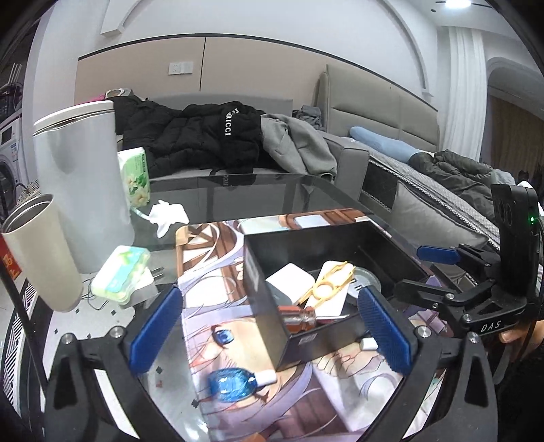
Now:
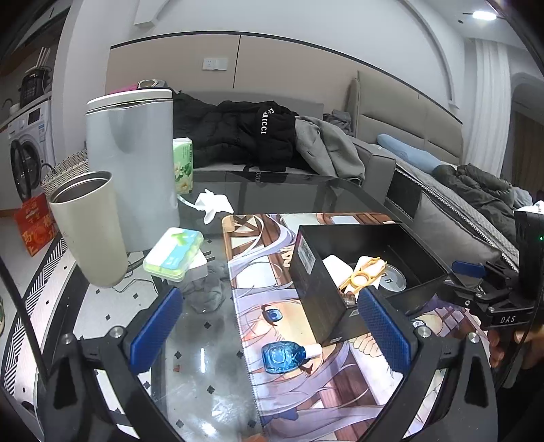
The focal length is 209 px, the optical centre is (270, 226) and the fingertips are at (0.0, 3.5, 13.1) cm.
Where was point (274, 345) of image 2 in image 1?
[221, 373]
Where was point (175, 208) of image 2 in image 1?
[128, 223]
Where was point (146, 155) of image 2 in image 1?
[88, 172]
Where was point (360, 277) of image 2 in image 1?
[324, 286]
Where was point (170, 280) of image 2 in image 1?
[117, 303]
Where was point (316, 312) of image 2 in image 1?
[269, 332]
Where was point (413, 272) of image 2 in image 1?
[387, 274]
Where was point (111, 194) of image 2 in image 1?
[55, 217]
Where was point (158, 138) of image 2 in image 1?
[100, 153]
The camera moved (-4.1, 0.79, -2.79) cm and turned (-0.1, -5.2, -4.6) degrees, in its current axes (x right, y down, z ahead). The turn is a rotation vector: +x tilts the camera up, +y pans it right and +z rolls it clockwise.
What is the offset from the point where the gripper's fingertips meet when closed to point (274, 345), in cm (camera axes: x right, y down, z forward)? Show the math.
In image 1: (221, 373)
Lens distortion: too large to triangulate
Estimated depth ≈ 16.9 cm
Right of the camera ≈ 0.3 cm
Down from the camera ≈ 11.0 cm
Offset = (right, down, depth) - fingertips = (0.3, 11.0, 16.9) - (0.0, 3.5, 13.1) = (0.3, 7.5, 3.8) cm
Between the fingers? no
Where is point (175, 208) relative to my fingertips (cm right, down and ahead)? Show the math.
In image 1: (128, 223)
Lens distortion: too large to triangulate
Estimated depth ≈ 33.2 cm
Right of the camera ≈ -16.2 cm
Down from the camera ≈ -3.1 cm
Offset = (right, down, depth) - fingertips = (-16.2, -3.1, 33.2) - (0.0, 3.5, 13.1) = (-16.2, -6.6, 20.1) cm
Between the fingers? no
